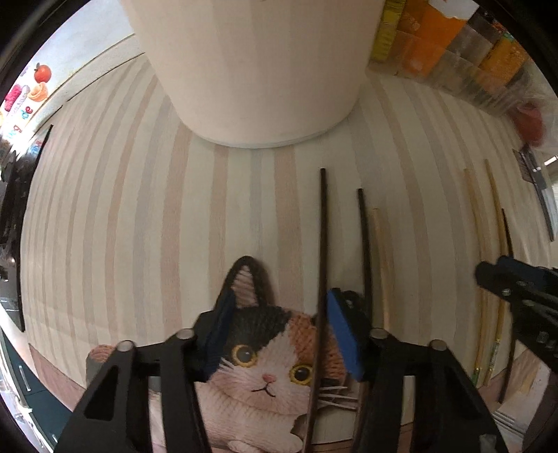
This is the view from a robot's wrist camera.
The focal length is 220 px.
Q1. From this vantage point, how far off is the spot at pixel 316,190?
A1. Somewhere near 13.7 centimetres.

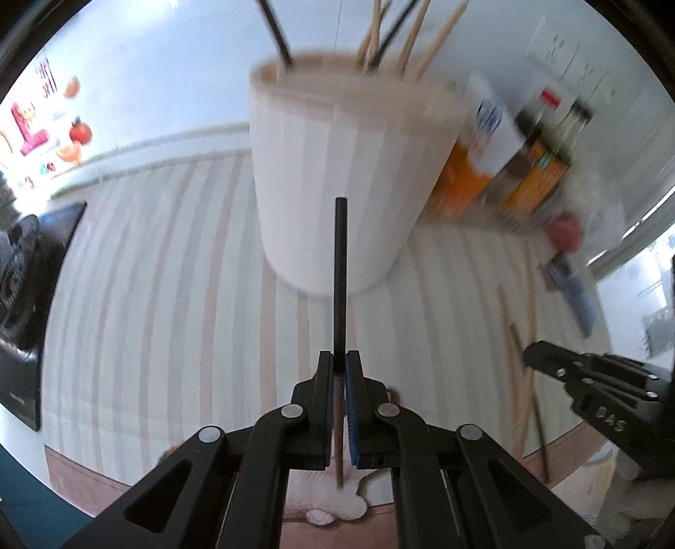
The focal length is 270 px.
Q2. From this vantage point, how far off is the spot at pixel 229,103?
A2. Somewhere near 29.6 centimetres.

